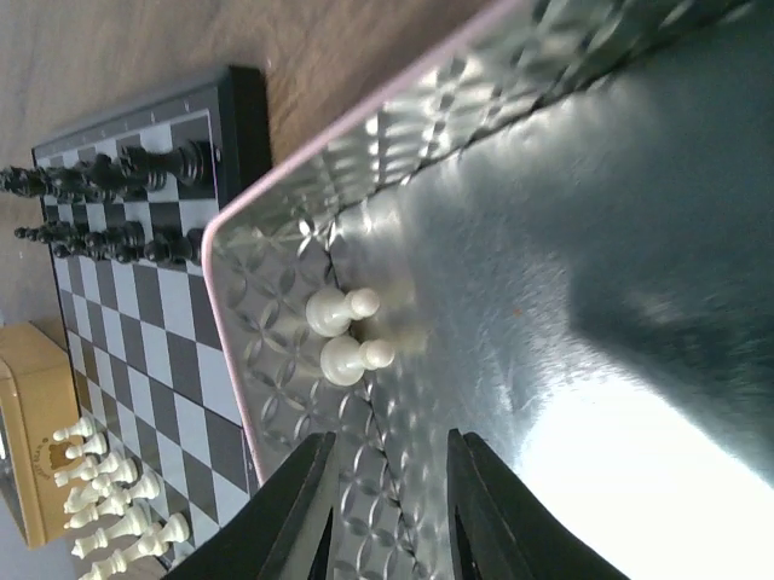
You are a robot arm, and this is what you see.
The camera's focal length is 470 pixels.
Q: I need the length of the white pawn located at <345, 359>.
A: 2.1 centimetres
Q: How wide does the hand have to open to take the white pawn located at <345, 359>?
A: 1.2 centimetres
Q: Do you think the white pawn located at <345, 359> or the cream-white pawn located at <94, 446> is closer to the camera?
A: The white pawn
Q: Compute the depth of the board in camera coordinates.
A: 25.9 centimetres
